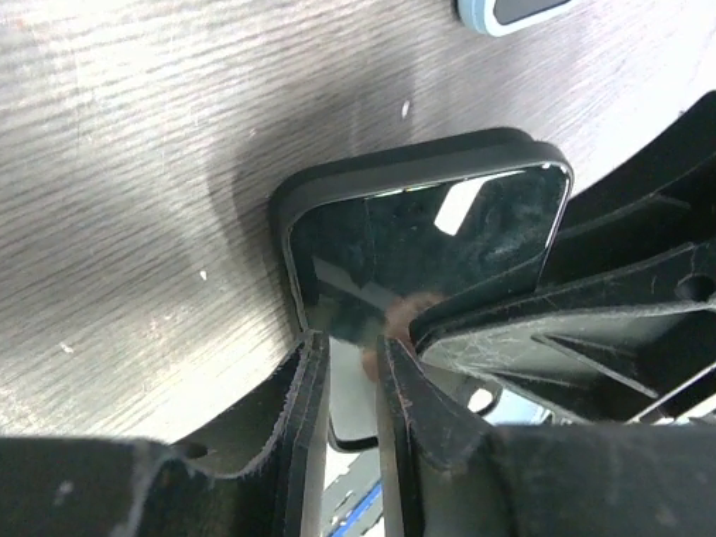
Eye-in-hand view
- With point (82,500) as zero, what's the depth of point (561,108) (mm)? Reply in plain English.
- From the camera, point (561,108) is more distant than point (82,500) by 248 millimetres.
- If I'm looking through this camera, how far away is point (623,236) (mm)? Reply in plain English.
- The camera sees point (623,236) at a depth of 185 millimetres.
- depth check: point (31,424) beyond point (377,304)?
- Nope
